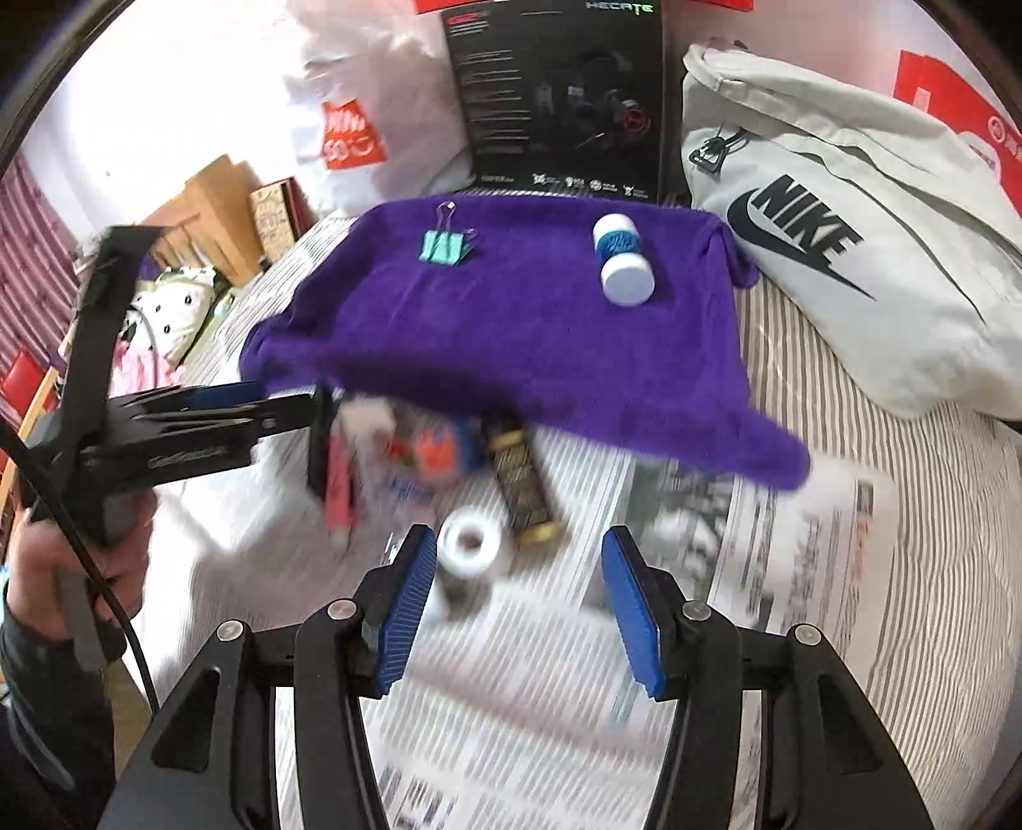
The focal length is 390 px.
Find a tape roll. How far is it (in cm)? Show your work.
Position in the image: (473, 546)
Edge pixels: (475, 509), (475, 578)
Span in pixels = 578 - 509 = 69 px
Actual span ≈ 3.1 cm
Distance = focal length × actual span / span in pixels = 390 × 3.1 / 69 = 17.5 cm
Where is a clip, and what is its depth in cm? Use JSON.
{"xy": [441, 246], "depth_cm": 30.9}
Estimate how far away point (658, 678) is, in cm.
6.2
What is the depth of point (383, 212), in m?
0.341
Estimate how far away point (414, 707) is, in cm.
14.9
